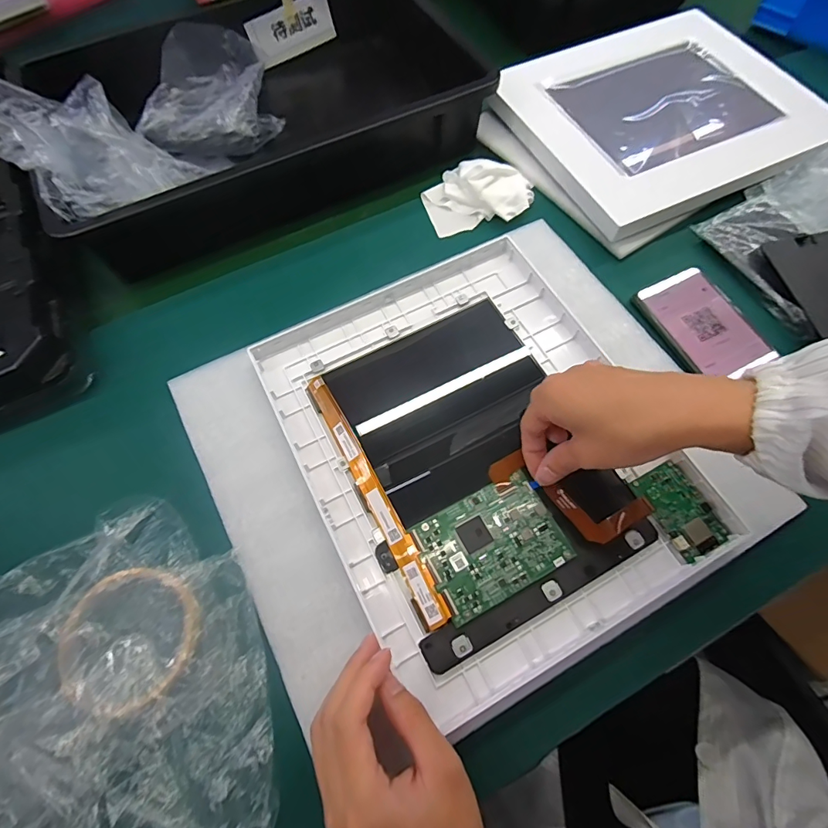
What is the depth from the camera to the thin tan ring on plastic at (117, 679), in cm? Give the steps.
Edge pixels: (129, 568), (129, 716)
Actual span parallel to the image plane ≈ 9.5 cm
Span in the image = 716 - 568 = 148 px
Focal length ≈ 440 px
Distance = focal length × actual span / span in the image = 440 × 9.5 / 148 = 28.2 cm
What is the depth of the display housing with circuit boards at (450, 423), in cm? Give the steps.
Edge pixels: (263, 623), (667, 354)
Actual span parallel to the image plane ≈ 37.1 cm
Span in the image = √((667 - 263)² + (623 - 354)²) = 485 px
Distance = focal length × actual span / span in the image = 440 × 37.1 / 485 = 33.7 cm
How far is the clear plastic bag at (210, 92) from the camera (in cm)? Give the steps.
Edge pixels: (136, 125), (284, 125)
Actual span parallel to the image plane ≈ 15.4 cm
Span in the image = 284 - 136 = 148 px
Distance = focal length × actual span / span in the image = 440 × 15.4 / 148 = 45.8 cm
